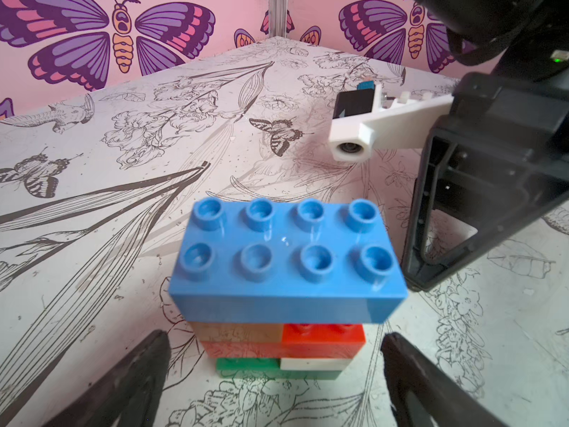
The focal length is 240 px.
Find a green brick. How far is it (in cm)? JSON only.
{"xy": [235, 367], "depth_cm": 12.0}
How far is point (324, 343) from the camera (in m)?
0.091
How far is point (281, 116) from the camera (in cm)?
33.4
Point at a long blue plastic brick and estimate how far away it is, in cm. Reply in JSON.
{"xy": [275, 263], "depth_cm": 6.9}
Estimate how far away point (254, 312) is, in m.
0.071
